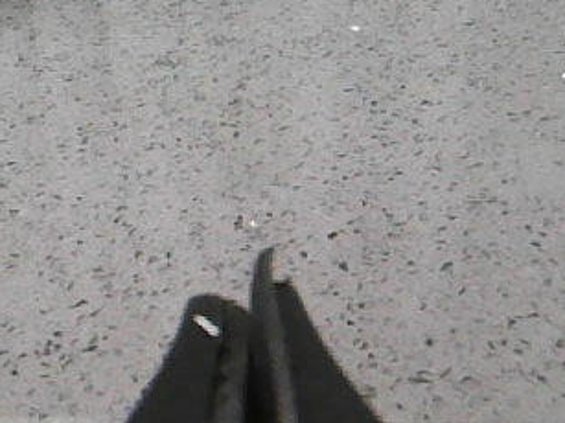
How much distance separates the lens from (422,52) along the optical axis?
11.55 inches

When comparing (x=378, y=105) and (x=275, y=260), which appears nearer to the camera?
(x=275, y=260)

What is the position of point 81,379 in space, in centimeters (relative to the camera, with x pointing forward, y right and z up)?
(19.0, -4.1, -3.4)

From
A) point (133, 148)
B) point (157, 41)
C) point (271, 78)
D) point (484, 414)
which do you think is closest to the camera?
point (484, 414)

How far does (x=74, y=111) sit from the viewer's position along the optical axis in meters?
0.271

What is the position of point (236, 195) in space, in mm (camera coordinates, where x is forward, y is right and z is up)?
(237, -12, 4)

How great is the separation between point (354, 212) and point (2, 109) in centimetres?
11.7

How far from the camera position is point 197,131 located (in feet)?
0.858

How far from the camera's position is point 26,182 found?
0.799 feet

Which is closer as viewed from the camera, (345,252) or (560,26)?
(345,252)

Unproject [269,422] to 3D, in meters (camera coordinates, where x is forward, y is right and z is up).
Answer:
(0.088, -0.001, -0.020)

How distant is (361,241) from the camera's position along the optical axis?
0.221 meters

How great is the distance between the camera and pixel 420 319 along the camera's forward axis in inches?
7.93

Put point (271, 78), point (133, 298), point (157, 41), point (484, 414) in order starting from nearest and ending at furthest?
1. point (484, 414)
2. point (133, 298)
3. point (271, 78)
4. point (157, 41)

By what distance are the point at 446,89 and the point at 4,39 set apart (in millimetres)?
152

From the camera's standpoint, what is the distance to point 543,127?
258 millimetres

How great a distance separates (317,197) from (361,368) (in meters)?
0.057

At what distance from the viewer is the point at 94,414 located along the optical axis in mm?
183

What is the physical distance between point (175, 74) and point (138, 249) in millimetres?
85

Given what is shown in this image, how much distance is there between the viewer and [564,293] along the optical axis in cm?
20.6

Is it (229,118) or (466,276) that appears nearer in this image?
(466,276)

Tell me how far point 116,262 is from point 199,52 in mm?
104

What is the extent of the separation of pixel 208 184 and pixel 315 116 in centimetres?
4.4
